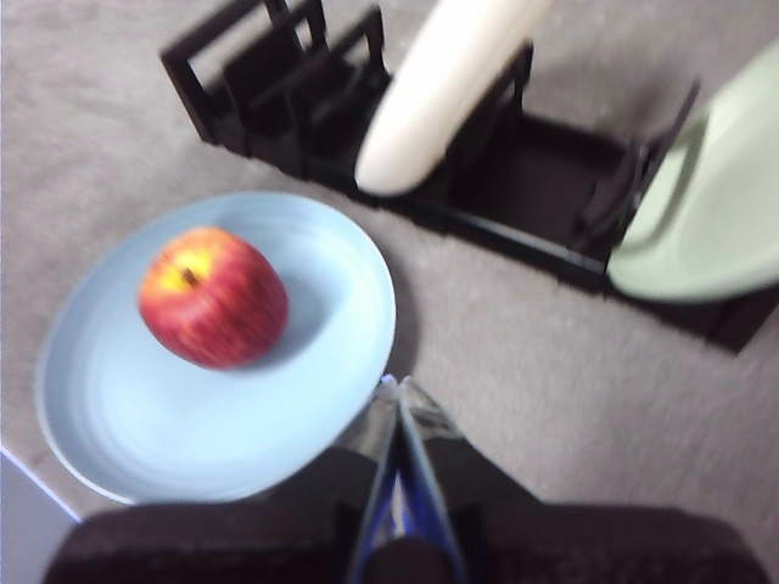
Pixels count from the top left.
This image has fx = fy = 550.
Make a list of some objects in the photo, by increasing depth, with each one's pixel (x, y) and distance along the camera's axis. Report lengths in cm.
- white cylindrical object: [461, 46], 22.1 cm
- red apple: [209, 297], 26.6 cm
- light blue plate: [134, 421], 30.1 cm
- black dish rack: [555, 197], 35.9 cm

